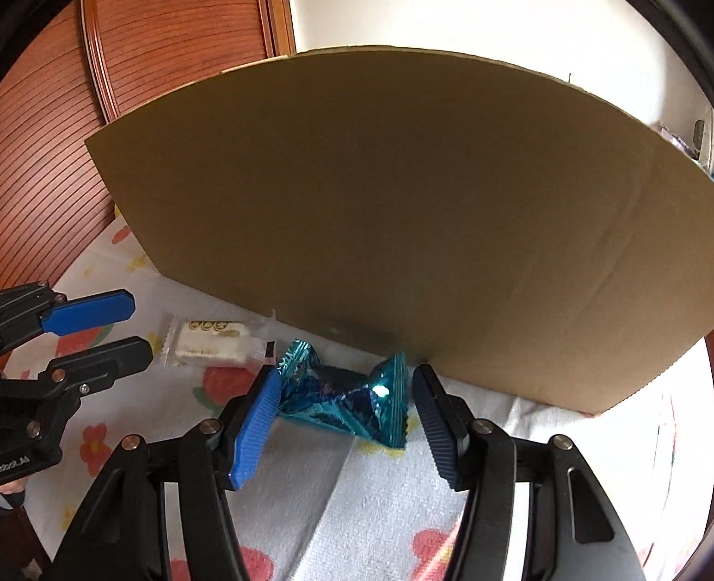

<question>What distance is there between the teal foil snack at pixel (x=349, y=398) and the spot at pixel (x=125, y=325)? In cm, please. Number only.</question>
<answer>16.0</answer>
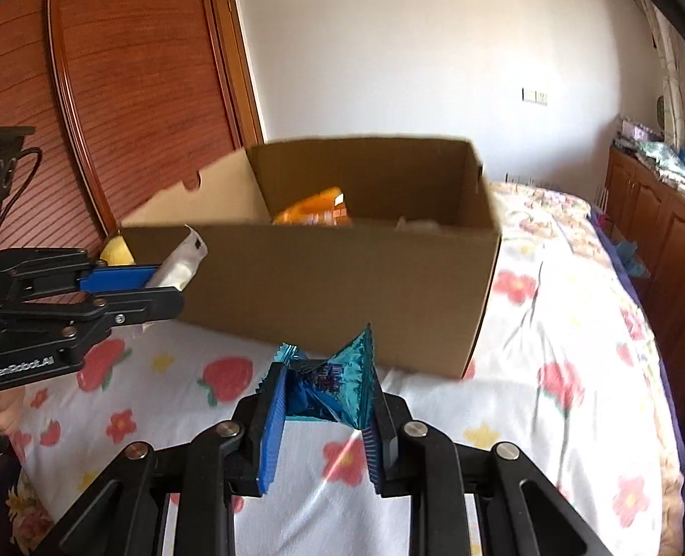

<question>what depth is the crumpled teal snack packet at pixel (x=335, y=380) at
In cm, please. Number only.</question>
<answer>9.2</answer>
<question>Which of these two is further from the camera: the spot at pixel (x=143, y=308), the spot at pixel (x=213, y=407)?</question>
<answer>spot at pixel (x=213, y=407)</answer>
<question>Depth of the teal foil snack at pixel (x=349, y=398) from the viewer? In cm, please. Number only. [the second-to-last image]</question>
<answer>9.3</answer>
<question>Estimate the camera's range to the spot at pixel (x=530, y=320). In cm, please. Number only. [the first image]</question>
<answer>6.7</answer>
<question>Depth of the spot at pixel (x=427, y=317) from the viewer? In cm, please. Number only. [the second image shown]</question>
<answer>16.6</answer>
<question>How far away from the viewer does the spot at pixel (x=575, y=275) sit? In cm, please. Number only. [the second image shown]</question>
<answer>26.4</answer>
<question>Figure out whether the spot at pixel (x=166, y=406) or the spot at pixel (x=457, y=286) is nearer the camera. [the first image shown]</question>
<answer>spot at pixel (x=457, y=286)</answer>
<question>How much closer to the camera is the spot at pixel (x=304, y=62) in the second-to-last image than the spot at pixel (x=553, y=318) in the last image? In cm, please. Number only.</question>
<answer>18.4</answer>
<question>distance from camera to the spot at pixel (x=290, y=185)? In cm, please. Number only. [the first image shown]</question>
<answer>6.5</answer>
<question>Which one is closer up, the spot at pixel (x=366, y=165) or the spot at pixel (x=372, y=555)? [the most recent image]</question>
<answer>spot at pixel (x=372, y=555)</answer>
